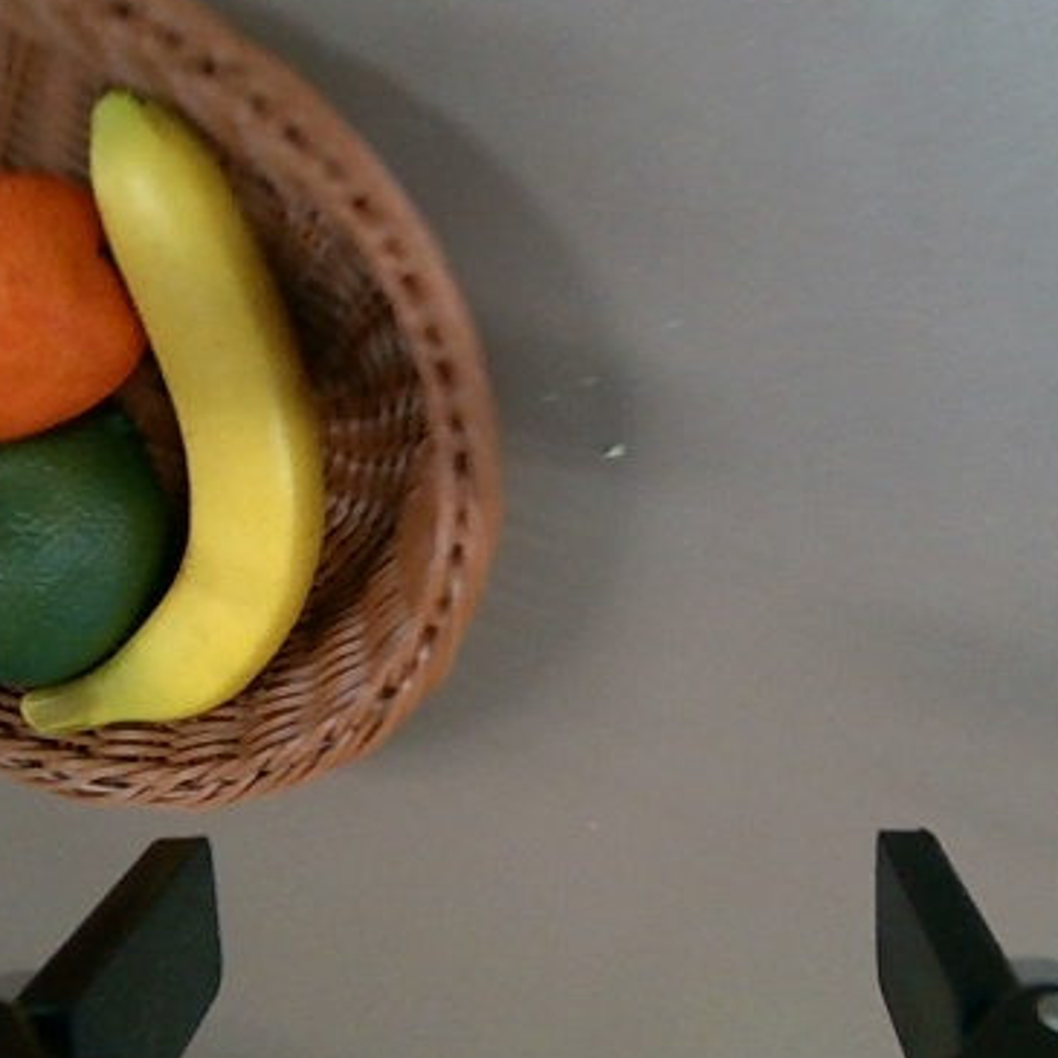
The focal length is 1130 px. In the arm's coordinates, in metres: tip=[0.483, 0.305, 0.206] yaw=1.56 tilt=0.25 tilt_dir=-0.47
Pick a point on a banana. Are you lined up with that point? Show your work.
Banana: pixel (186, 253)
Spot straight below the gripper: (654, 420)
Error right in the image ≈ -0.118 m
Error up in the image ≈ 0.063 m
Image right, in the arm's axes = (cos(yaw), sin(yaw)) = (cos(1.56), sin(1.56)) = (0.011, 1.000)
Image up, in the arm's axes = (-sin(yaw), cos(yaw)) = (-1.000, 0.011)
Move = error right × image right + error up × image up = -0.118 × (0.011, 1.000) + 0.063 × (-1.000, 0.011) = (-0.064, -0.117) m
Goal = tip + move = (0.483, 0.305) + (-0.064, -0.117) = (0.419, 0.188) m
Length of the move = √((-0.064)² + (-0.117)²) = 0.133 m
Lined up (within 0.02 m)? 0.133 ≥ 0.02, so no
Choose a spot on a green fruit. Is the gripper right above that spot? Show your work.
Green fruit: pixel (39, 560)
Spot straight below the gripper: (654, 420)
Error right in the image ≈ -0.168 m
Error up in the image ≈ -0.022 m
Image right, in the arm's axes = (cos(yaw), sin(yaw)) = (cos(1.56), sin(1.56)) = (0.011, 1.000)
Image up, in the arm's axes = (-sin(yaw), cos(yaw)) = (-1.000, 0.011)
Move = error right × image right + error up × image up = -0.168 × (0.011, 1.000) + (-0.022) × (-1.000, 0.011) = (0.020, -0.168) m
Goal = tip + move = (0.483, 0.305) + (0.020, -0.168) = (0.503, 0.137) m
Length of the move = √(0.020² + (-0.168)²) = 0.169 m
Lined up (within 0.02 m)? 0.169 ≥ 0.02, so no
